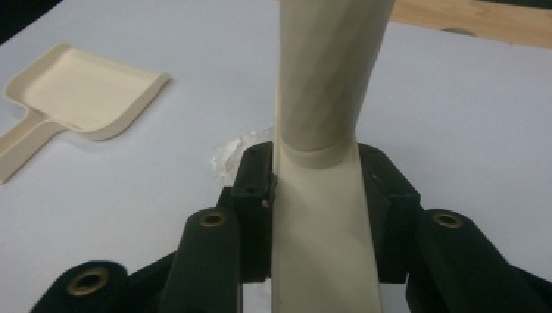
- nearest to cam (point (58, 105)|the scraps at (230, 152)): the scraps at (230, 152)
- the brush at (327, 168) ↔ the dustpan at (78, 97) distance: 35.7 cm
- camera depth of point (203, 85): 33.7 cm
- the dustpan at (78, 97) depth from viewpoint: 35.3 cm
